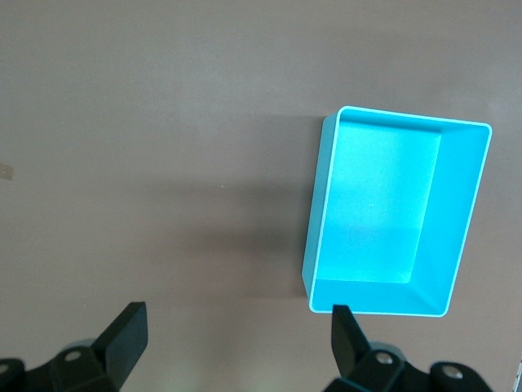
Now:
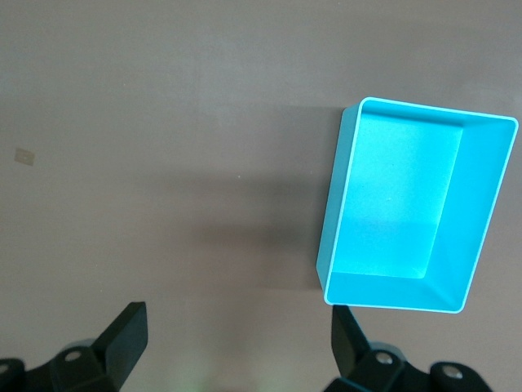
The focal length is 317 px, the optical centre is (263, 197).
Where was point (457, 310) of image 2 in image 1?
[442, 314]
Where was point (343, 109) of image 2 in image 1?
[324, 117]
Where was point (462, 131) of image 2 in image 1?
[440, 137]
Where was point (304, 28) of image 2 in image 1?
[283, 39]
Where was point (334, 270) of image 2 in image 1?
[319, 277]
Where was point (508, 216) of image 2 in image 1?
[488, 218]
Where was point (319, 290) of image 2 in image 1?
[305, 298]
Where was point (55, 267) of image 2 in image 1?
[36, 282]
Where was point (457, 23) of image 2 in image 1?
[431, 33]
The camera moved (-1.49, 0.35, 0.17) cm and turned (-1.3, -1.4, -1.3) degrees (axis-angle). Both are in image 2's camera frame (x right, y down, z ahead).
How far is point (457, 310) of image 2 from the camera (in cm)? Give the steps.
Same point in image 1: (442, 314)
Lens distortion: small
With the camera's turn undone = (442, 314) rotated by (1.3, 1.4, 1.3) degrees = (448, 312)
Parallax in x = 448 - 457 = -9 px, too small to triangulate
Depth by eye ≈ 51.9 cm
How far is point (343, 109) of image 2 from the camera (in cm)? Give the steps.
Same point in image 1: (324, 117)
Lens distortion: small
With the camera's turn undone = (324, 117) rotated by (1.3, 1.4, 1.3) degrees = (334, 110)
Parallax in x = 334 - 343 = -9 px, too small to triangulate
Depth by eye ≈ 53.0 cm
